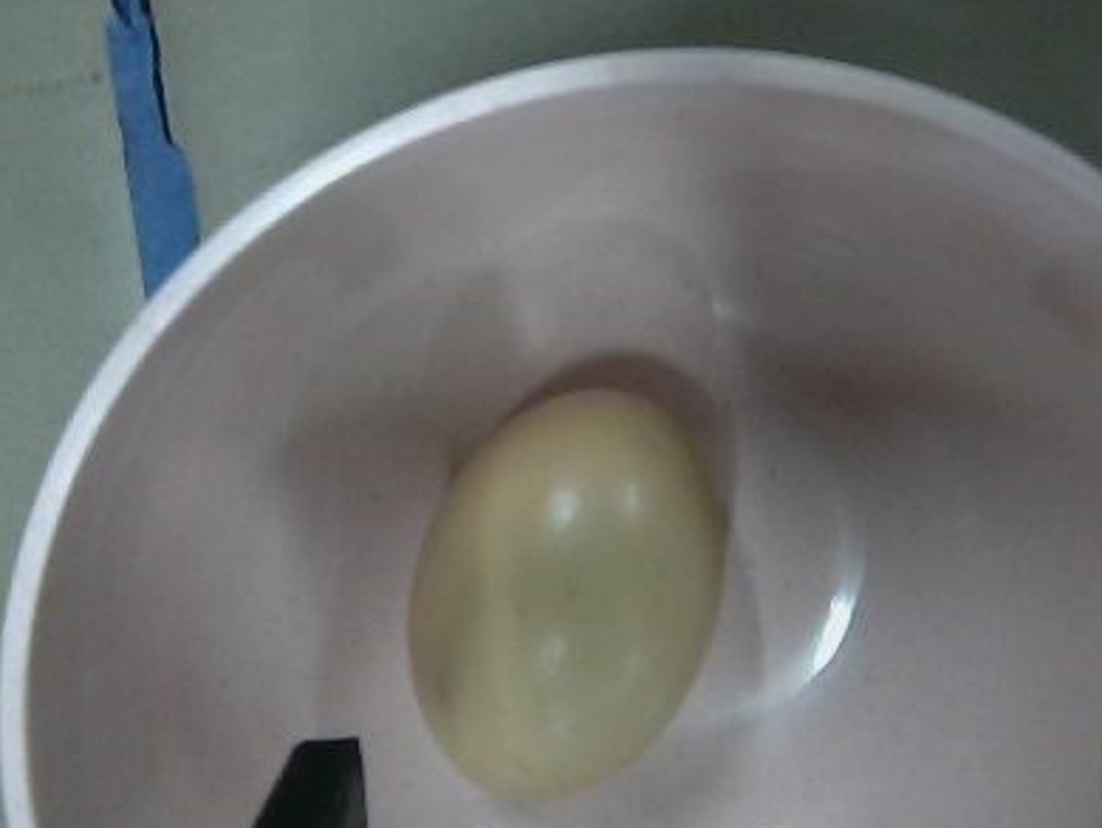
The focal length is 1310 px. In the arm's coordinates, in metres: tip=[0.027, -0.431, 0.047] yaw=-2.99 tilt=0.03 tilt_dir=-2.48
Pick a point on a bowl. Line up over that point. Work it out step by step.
Bowl: pixel (1032, 484)
Where the gripper would land: (702, 646)
Gap right in the image ≈ 0.046 m
Gap up in the image ≈ 0.029 m
Image right, in the arm's axes = (cos(yaw), sin(yaw)) = (cos(-2.99), sin(-2.99)) = (-0.989, -0.151)
Image up, in the arm's axes = (-sin(yaw), cos(yaw)) = (0.151, -0.989)
Move = gap right × image right + gap up × image up = 0.046 × (-0.989, -0.151) + 0.029 × (0.151, -0.989) = (-0.041, -0.036) m
Target = tip + move = (0.027, -0.431) + (-0.041, -0.036) = (-0.014, -0.467) m
Length of the move = √((-0.041)² + (-0.036)²) = 0.055 m
Lined up before the move (within 0.02 m)? 0.055 ≥ 0.02, so no
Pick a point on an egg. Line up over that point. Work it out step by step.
Egg: pixel (569, 572)
Where the gripper would land: (702, 646)
Gap right in the image ≈ -0.019 m
Gap up in the image ≈ 0.020 m
Image right, in the arm's axes = (cos(yaw), sin(yaw)) = (cos(-2.99), sin(-2.99)) = (-0.989, -0.151)
Image up, in the arm's axes = (-sin(yaw), cos(yaw)) = (0.151, -0.989)
Move = gap right × image right + gap up × image up = -0.019 × (-0.989, -0.151) + 0.020 × (0.151, -0.989) = (0.022, -0.017) m
Target = tip + move = (0.027, -0.431) + (0.022, -0.017) = (0.049, -0.448) m
Length of the move = √(0.022² + (-0.017)²) = 0.028 m
Lined up before the move (within 0.02 m)? 0.028 ≥ 0.02, so no
